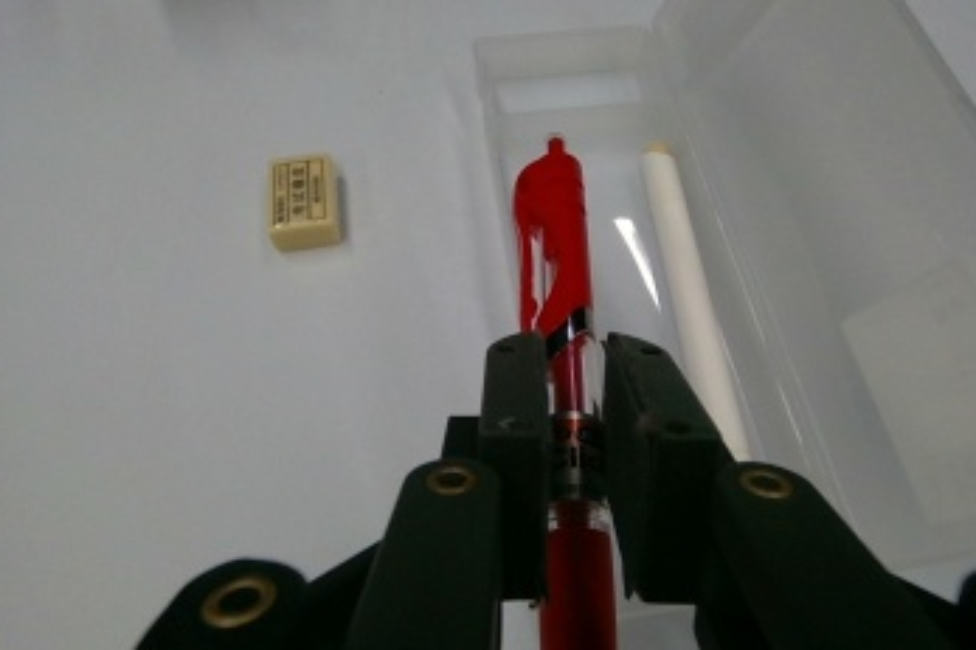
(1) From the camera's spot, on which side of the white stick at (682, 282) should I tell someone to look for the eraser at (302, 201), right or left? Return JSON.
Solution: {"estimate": "left"}
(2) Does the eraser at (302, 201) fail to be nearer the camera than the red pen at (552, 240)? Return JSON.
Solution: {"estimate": "yes"}
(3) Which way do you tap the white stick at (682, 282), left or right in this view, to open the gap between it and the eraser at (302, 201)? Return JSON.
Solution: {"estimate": "right"}
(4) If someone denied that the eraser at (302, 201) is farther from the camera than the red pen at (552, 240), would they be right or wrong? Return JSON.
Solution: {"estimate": "wrong"}
